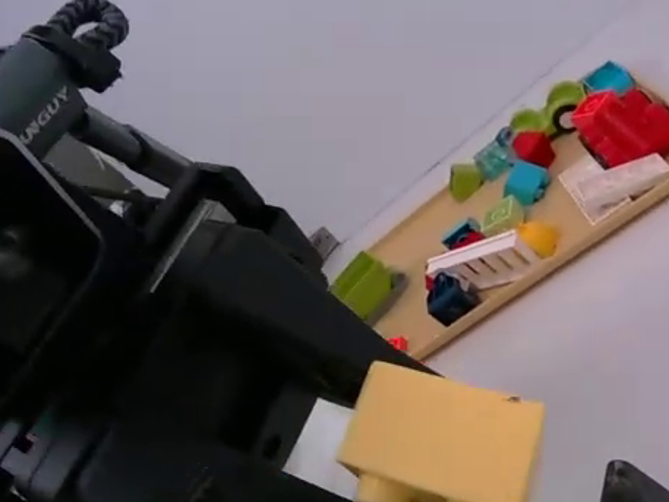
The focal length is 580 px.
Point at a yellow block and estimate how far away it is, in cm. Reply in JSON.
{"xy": [429, 441], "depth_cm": 9.6}
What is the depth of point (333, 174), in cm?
81.3
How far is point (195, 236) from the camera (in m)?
0.135
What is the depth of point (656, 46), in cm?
57.0
